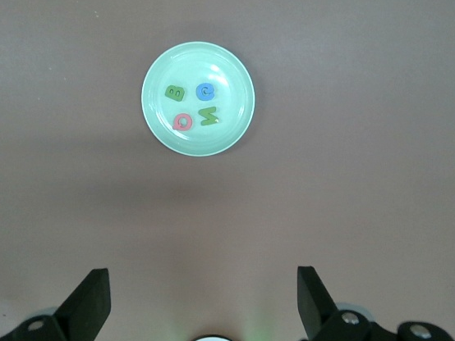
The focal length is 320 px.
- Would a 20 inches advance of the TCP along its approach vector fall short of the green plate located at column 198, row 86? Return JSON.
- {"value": false}
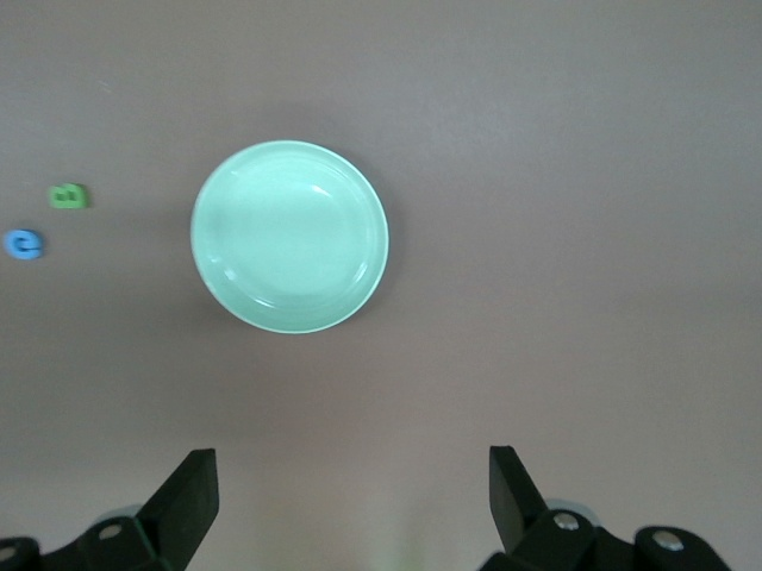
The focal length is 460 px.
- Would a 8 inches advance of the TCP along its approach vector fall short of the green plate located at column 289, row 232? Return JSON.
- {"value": true}
